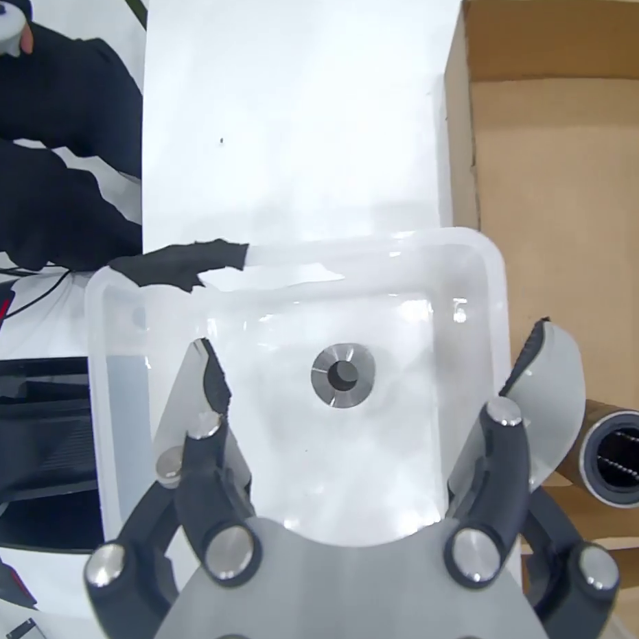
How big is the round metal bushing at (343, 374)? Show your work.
Real span ~ 3.8 cm
Edges: (343, 343), (343, 408)
Apparent span = 408 - 343 = 65 px
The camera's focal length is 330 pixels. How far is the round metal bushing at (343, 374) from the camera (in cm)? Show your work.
Depth = focal length * real span / apparent span = 330 * 3.8 / 65 = 19.3 cm
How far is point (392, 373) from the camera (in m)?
0.242
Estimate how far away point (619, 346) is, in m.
0.229
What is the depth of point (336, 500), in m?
0.242
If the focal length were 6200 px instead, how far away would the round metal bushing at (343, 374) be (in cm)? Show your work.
Depth = focal length * real span / apparent span = 6200 * 3.8 / 65 = 362.5 cm
